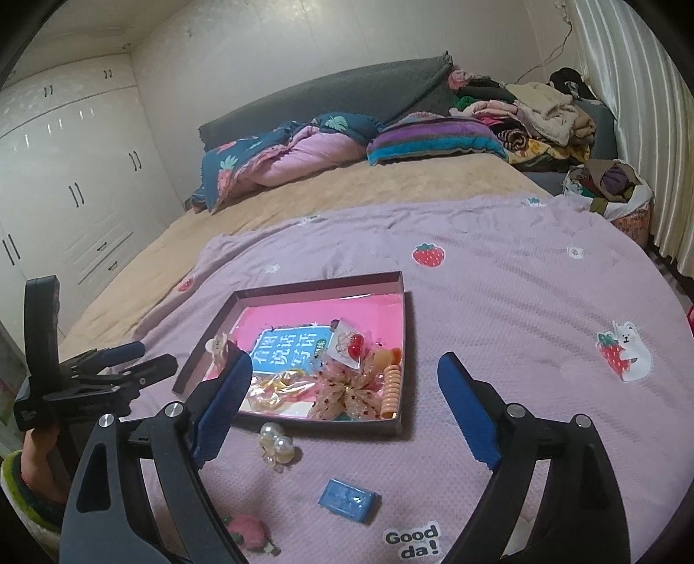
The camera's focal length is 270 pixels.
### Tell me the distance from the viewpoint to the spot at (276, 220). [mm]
837 mm

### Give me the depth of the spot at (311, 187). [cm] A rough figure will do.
107 cm

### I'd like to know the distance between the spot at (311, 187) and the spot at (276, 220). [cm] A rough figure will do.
32 cm

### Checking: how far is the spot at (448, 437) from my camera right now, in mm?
209 mm

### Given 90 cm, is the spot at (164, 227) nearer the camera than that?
Nope

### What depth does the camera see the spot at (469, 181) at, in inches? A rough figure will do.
28 in

